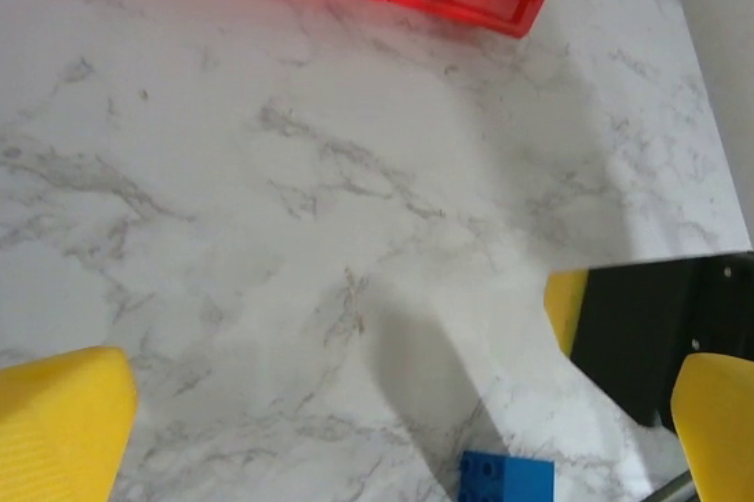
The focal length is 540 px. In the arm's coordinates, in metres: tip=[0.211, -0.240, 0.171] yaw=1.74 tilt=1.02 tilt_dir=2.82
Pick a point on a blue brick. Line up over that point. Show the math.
Blue brick: at (508, 490)
Where the gripper would land: (164, 387)
Offset right in the picture ≈ 0.161 m
Offset up in the picture ≈ -0.045 m
Picture right, in the arm's axes = (cos(yaw), sin(yaw)) = (cos(1.74), sin(1.74)) = (-0.168, 0.986)
Picture up, in the arm's axes = (-sin(yaw), cos(yaw)) = (-0.986, -0.168)
Move = offset right · picture right + offset up · picture up = 0.161 · (-0.168, 0.986) + (-0.045) · (-0.986, -0.168) = (0.017, 0.166) m
New position = tip + move = (0.211, -0.240) + (0.017, 0.166) = (0.228, -0.074) m
Length of the move = √(0.017² + 0.166²) = 0.167 m
Lined up to begin with (within 0.02 m)? 0.167 ≥ 0.02, so no
